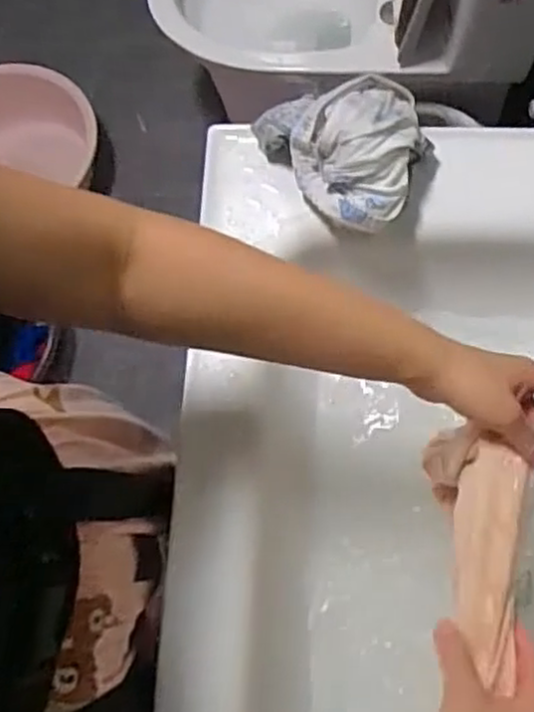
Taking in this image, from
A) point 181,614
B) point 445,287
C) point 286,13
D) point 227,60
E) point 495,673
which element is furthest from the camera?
point 286,13

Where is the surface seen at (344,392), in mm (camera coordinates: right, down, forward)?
(77, 32, 723)

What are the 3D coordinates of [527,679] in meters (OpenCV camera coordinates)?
(0.167, 0.200, 0.490)

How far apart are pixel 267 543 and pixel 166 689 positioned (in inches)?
5.86

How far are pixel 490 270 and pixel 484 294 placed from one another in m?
0.027

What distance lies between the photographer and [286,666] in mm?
691

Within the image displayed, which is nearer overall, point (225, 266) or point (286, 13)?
point (225, 266)

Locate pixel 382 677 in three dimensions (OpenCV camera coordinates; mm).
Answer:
(103, 264, 675)

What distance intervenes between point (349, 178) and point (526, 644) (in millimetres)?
364

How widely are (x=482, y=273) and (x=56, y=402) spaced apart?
0.390 m

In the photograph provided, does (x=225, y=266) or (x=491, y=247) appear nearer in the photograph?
(x=225, y=266)

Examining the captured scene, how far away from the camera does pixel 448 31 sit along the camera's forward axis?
40.28 inches

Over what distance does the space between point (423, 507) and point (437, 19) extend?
28.75 inches

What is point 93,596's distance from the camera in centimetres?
52.2

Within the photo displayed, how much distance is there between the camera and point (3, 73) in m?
1.459

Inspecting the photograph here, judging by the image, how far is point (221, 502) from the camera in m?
0.634

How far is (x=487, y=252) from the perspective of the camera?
2.196ft

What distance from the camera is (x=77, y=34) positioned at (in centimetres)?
164.5

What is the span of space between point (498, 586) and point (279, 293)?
241mm

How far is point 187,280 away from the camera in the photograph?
0.450 m

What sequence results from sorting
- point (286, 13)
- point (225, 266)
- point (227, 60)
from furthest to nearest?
1. point (286, 13)
2. point (227, 60)
3. point (225, 266)

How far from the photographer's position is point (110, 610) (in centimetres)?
52.9

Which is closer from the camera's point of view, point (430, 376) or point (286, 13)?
point (430, 376)
